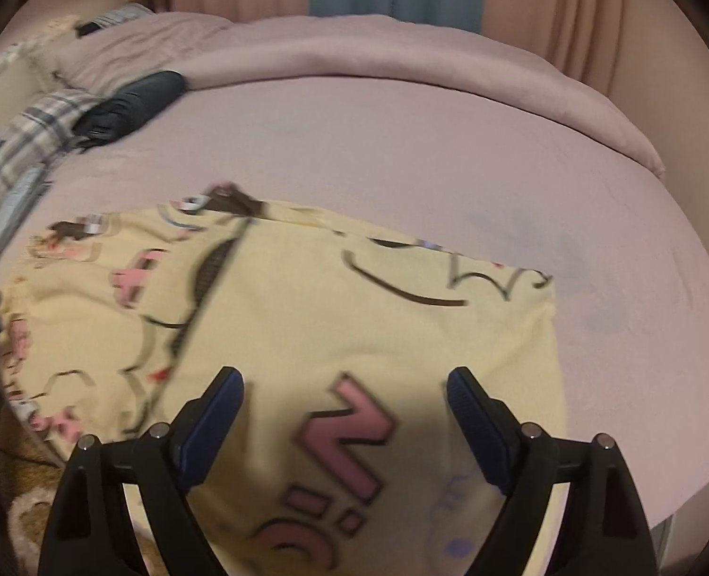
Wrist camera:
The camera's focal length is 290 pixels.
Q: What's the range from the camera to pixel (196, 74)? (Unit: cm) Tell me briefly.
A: Along the camera's viewing axis, pixel (196, 74) is 44.1 cm out.
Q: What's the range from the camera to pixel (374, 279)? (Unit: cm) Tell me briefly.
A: Along the camera's viewing axis, pixel (374, 279) is 17.1 cm out.
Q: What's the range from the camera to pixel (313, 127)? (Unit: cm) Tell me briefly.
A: Along the camera's viewing axis, pixel (313, 127) is 30.8 cm out.
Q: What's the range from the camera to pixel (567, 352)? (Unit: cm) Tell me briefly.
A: Along the camera's viewing axis, pixel (567, 352) is 14.8 cm out.
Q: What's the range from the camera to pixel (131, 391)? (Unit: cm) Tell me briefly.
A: Along the camera's viewing axis, pixel (131, 391) is 12.2 cm out.
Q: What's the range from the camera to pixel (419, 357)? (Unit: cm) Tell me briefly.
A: Along the camera's viewing axis, pixel (419, 357) is 14.8 cm out.
